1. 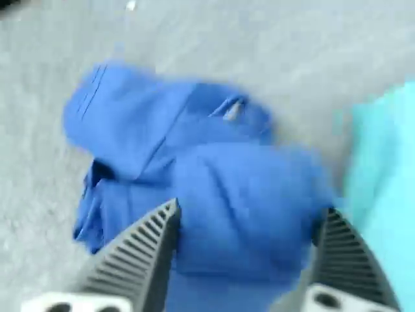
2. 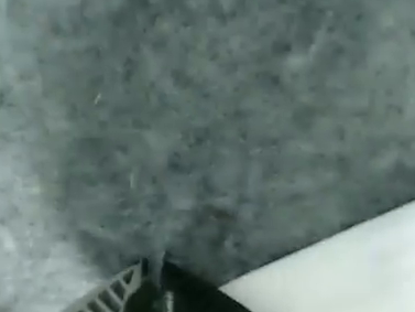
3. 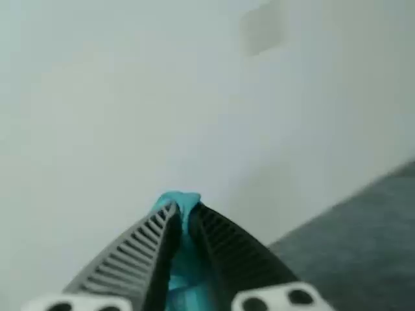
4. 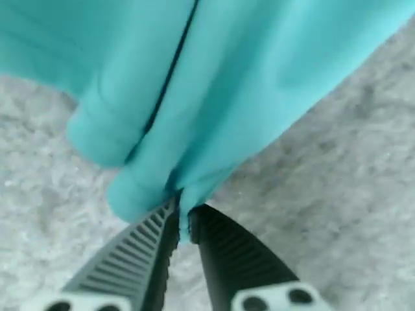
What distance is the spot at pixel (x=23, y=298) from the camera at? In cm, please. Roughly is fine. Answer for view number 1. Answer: 24 centimetres
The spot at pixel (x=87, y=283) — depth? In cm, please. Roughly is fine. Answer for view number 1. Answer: 8 centimetres
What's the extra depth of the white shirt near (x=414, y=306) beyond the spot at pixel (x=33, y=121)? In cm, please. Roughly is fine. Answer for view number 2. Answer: 2 centimetres
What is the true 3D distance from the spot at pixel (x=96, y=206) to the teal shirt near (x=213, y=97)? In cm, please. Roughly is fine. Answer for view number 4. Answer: 8 centimetres
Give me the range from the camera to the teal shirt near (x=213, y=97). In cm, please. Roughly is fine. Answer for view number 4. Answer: 12 centimetres
